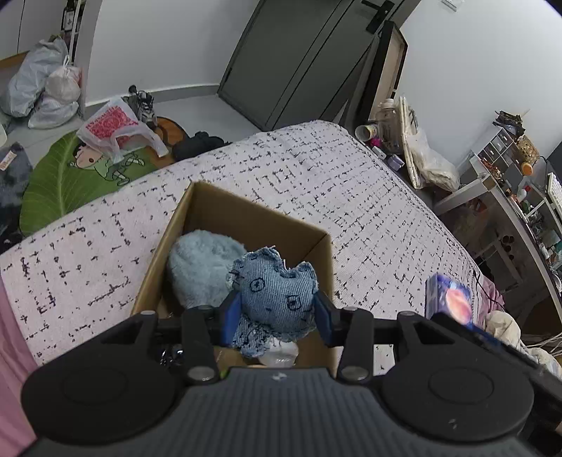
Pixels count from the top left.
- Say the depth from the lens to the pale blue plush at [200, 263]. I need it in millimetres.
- The estimated depth of the pale blue plush at [200, 263] from the camera is 208 millimetres.
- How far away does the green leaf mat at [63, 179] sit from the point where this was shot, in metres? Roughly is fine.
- From where the picture was taken, the green leaf mat at [63, 179] is about 0.69 metres away.
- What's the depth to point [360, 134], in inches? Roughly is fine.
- Relative to the camera, point [360, 134] sits at a depth of 35 inches.
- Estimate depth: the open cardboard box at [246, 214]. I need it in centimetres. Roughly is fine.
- The open cardboard box at [246, 214] is at a depth of 26 centimetres.
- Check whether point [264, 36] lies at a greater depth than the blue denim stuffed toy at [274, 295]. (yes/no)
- Yes
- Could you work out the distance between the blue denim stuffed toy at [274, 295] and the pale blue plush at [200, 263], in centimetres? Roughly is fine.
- A straight line from the blue denim stuffed toy at [274, 295] to the pale blue plush at [200, 263] would be 9 centimetres long.
